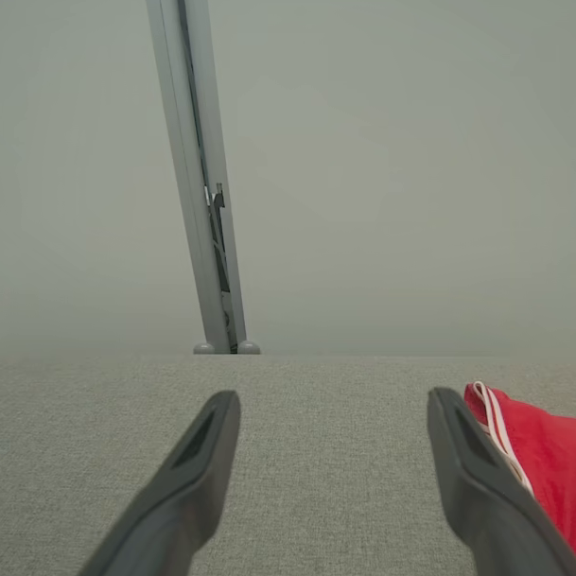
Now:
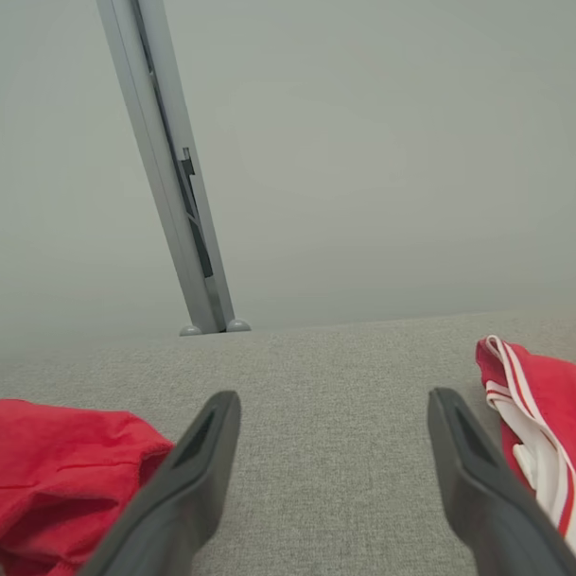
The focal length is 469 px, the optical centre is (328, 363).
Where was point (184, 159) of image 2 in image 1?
[217, 194]
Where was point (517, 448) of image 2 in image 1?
hidden
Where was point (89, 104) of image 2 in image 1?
[135, 135]
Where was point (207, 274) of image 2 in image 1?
[224, 290]
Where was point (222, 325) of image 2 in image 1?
[234, 345]
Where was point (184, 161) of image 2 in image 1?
[216, 195]
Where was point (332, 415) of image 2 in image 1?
[337, 437]
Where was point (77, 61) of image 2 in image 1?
[128, 96]
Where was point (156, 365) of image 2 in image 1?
[182, 379]
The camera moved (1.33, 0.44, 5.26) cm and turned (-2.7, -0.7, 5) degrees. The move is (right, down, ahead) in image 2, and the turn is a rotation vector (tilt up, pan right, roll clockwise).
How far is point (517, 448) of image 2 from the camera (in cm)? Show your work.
Same point in image 1: hidden, so can't triangulate
Depth: about 24.4 cm
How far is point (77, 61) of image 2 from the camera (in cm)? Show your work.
Same point in image 1: (128, 96)
Lens distortion: too large to triangulate
Depth: about 56.9 cm
